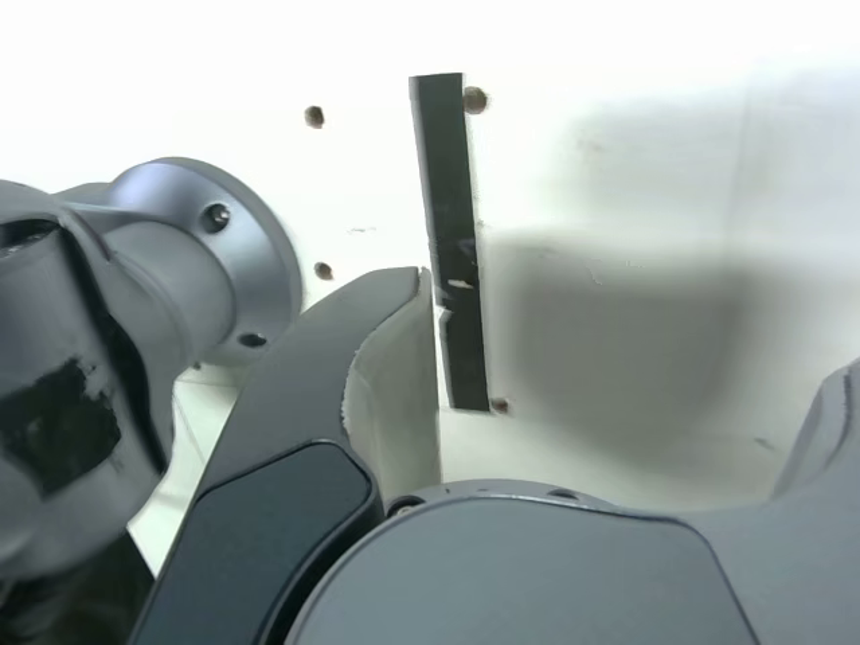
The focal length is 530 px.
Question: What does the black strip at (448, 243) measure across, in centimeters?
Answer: 1.9

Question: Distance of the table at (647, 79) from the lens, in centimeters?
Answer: 16.8

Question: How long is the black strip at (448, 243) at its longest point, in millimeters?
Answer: 150

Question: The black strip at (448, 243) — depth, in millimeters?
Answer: 217

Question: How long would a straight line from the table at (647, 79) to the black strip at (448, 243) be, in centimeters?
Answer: 9.2

